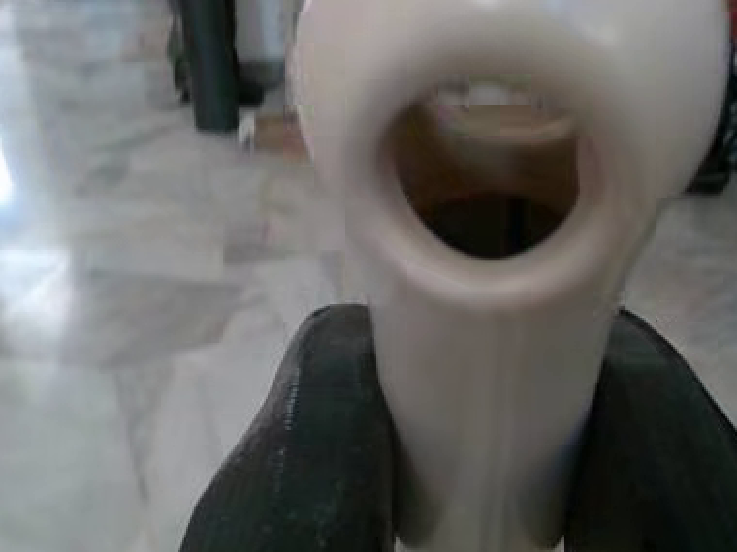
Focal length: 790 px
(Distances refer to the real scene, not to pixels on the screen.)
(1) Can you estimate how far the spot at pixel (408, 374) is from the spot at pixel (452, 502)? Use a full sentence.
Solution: Measured point to point, the spot at pixel (452, 502) and the spot at pixel (408, 374) are 1.7 cm apart.
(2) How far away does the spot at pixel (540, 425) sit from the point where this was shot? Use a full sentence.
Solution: The scene depth at the spot at pixel (540, 425) is 7.0 cm.
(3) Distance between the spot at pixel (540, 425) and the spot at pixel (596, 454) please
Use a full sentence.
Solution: The spot at pixel (596, 454) lies at a distance from the spot at pixel (540, 425) of about 1.0 cm.
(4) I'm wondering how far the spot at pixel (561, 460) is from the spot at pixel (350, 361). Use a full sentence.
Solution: The estimated distance from the spot at pixel (561, 460) to the spot at pixel (350, 361) is 2.3 cm.
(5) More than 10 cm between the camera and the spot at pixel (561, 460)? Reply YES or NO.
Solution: NO.
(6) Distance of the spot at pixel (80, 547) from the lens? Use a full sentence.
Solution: The spot at pixel (80, 547) appears at a camera distance of 102.5 cm.
